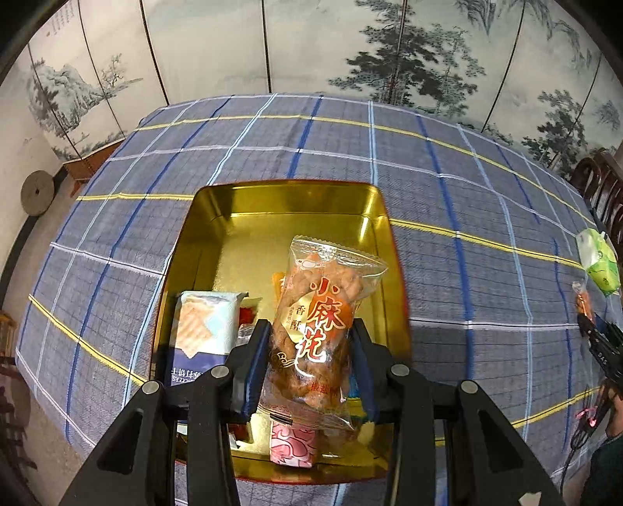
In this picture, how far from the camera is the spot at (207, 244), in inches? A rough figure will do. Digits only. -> 9
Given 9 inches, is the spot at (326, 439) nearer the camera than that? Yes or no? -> yes
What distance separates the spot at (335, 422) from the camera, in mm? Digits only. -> 102
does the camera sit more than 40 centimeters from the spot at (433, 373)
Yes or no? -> no
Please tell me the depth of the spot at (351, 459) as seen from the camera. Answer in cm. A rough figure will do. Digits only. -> 14
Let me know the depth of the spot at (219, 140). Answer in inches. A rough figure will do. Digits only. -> 13
